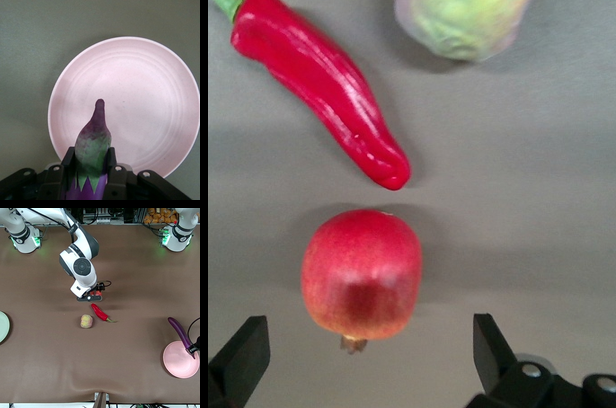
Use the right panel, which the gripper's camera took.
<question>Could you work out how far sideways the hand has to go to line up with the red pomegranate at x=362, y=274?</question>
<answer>Roughly 0.7 centimetres left for the red pomegranate at x=362, y=274.</answer>
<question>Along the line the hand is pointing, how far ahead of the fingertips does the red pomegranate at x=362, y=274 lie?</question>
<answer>3.3 centimetres ahead.</answer>
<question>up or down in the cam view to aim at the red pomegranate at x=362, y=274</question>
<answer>Up, in its own frame.</answer>
